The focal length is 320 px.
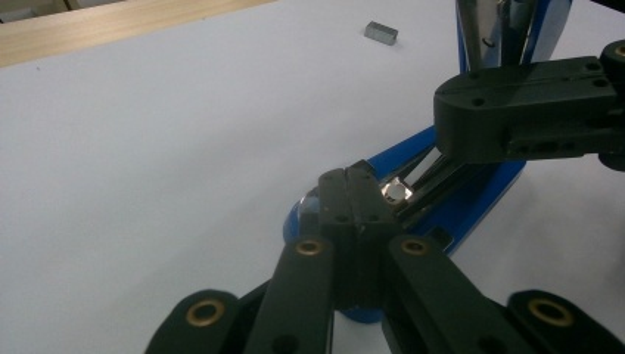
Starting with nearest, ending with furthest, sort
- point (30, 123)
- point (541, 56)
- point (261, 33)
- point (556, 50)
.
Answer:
point (541, 56)
point (30, 123)
point (261, 33)
point (556, 50)

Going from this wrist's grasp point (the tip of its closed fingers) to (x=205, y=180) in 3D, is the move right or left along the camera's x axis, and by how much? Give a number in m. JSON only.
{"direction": "left", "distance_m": 0.060}

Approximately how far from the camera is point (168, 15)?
0.929 ft

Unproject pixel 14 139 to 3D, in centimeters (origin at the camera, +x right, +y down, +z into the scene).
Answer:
(-14.4, -1.8, 15.3)

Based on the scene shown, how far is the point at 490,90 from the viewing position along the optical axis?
0.285 feet

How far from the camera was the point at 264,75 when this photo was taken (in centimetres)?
20.7

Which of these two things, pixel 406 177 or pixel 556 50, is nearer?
pixel 406 177

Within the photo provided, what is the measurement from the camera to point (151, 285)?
0.119m

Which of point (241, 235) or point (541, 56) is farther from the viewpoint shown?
point (241, 235)

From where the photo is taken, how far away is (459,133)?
90 millimetres

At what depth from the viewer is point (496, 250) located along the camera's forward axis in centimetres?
14.5

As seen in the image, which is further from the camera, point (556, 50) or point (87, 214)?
point (556, 50)

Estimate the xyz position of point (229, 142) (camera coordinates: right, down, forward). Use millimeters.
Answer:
(-44, -18, 168)

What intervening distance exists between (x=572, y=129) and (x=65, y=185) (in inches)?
7.37

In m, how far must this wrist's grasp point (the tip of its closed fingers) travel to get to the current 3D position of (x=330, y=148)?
0.065

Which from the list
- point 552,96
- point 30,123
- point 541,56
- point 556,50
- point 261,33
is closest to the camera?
point 552,96

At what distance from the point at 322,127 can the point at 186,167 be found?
0.076m

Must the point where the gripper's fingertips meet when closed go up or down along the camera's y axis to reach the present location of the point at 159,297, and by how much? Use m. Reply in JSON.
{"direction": "down", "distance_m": 0.037}

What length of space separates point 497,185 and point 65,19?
0.339m

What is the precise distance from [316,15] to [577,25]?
26.5 centimetres

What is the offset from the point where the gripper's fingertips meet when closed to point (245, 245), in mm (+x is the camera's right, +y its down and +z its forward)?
(-38, 21, 20)

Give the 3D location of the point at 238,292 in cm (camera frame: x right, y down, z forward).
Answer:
(-2.8, 4.4, 12.1)

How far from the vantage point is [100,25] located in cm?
26.1

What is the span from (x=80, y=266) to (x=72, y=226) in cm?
1.9

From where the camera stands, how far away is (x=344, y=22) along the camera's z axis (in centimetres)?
26.5

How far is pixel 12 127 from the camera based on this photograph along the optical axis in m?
0.157

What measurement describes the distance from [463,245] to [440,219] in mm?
23
